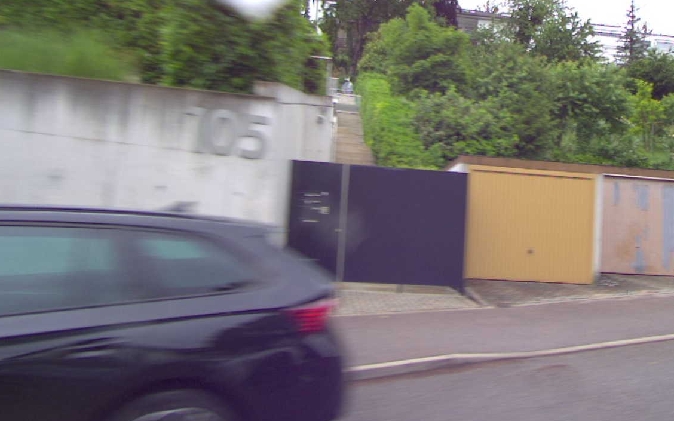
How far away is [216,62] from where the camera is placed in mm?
8030

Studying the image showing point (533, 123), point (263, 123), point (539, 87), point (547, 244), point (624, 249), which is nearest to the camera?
point (263, 123)

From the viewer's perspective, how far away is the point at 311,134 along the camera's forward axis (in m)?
14.1

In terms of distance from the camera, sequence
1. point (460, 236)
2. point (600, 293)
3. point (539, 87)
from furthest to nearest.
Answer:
point (539, 87) > point (460, 236) > point (600, 293)

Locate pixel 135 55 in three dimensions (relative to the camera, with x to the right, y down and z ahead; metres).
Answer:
(-3.92, -2.96, 12.38)

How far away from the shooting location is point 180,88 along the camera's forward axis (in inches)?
281

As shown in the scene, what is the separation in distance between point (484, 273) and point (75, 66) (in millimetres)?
7594

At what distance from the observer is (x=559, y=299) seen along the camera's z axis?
8.80 metres

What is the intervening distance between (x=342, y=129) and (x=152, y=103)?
21.1 meters

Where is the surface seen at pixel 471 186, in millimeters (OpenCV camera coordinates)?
(2657, -453, 11371)

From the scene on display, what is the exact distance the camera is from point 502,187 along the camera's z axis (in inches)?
448

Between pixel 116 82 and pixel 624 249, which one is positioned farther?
pixel 624 249

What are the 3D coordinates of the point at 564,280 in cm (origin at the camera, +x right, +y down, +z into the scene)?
(448, 134, 1110)

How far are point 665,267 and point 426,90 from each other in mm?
11931

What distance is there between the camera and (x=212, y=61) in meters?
8.03

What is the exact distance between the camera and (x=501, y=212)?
1134 cm

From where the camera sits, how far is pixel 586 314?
25.2 ft

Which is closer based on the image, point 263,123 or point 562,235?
point 263,123

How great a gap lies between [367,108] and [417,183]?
13.5 m

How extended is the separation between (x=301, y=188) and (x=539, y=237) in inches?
189

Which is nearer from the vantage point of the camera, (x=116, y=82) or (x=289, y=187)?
(x=116, y=82)

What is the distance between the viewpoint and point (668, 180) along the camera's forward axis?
1261 cm

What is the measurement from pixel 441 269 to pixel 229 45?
5.04 m
